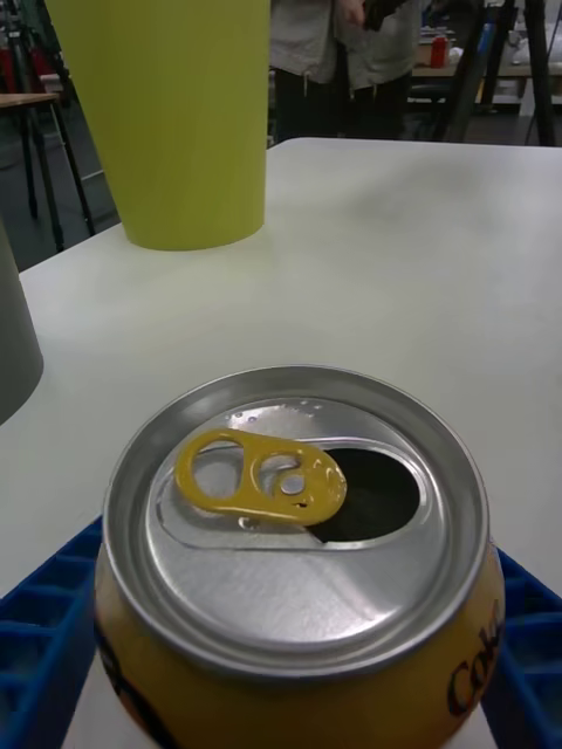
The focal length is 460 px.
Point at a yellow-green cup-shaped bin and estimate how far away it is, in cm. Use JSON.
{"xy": [178, 118], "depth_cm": 39.3}
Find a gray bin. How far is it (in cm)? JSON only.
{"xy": [20, 355], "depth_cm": 27.6}
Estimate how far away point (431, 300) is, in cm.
36.6
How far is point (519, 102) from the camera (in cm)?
436.3
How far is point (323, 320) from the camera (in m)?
0.35
